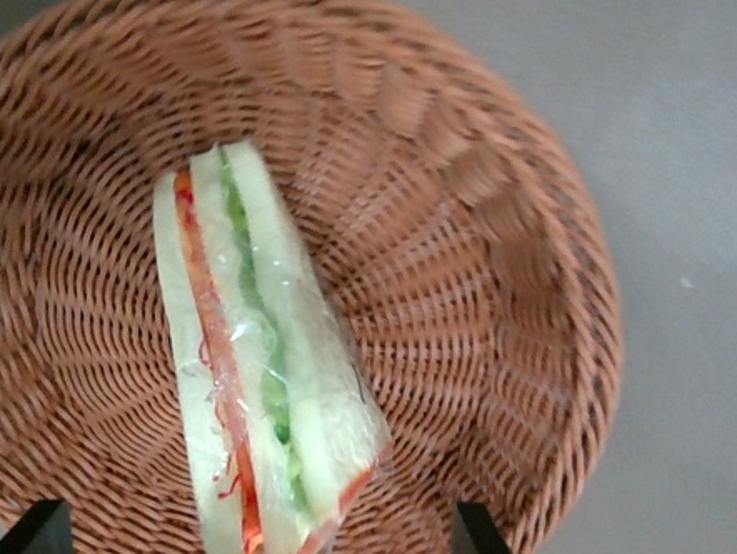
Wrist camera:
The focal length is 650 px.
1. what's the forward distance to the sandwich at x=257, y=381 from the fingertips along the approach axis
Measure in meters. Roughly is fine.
0.05 m
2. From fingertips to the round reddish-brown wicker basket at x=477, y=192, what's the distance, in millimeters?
147 mm
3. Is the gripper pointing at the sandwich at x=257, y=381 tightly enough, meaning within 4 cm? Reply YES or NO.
YES
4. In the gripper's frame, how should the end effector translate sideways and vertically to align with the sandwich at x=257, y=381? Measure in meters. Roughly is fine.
left: 0.01 m, up: 0.02 m
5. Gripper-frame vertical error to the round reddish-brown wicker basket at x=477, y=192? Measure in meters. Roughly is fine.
up: 0.08 m
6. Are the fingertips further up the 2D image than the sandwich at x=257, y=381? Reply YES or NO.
NO
